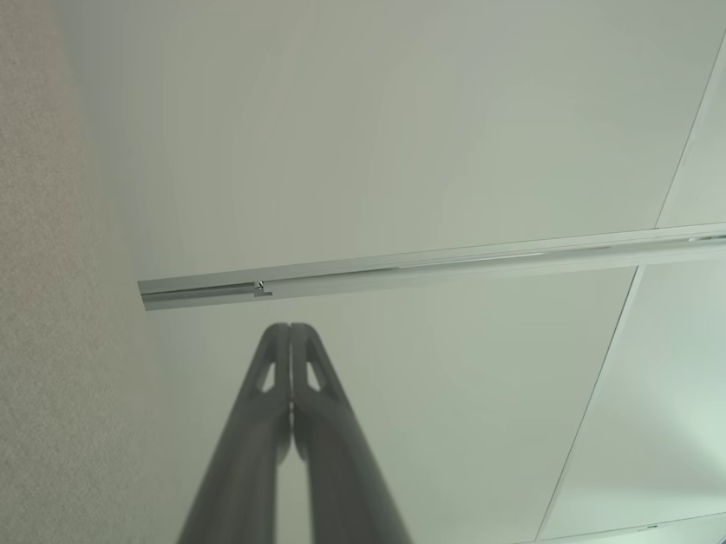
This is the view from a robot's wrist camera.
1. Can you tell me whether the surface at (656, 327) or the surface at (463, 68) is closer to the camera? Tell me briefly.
Going with the surface at (463, 68).
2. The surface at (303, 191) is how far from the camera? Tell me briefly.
The depth is 0.619 metres.
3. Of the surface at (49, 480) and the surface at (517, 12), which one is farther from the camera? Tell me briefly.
It would be the surface at (517, 12).
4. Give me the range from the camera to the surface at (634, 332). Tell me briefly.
About 0.870 metres from the camera.
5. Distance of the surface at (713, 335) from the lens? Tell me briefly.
Roughly 0.905 metres from the viewpoint.
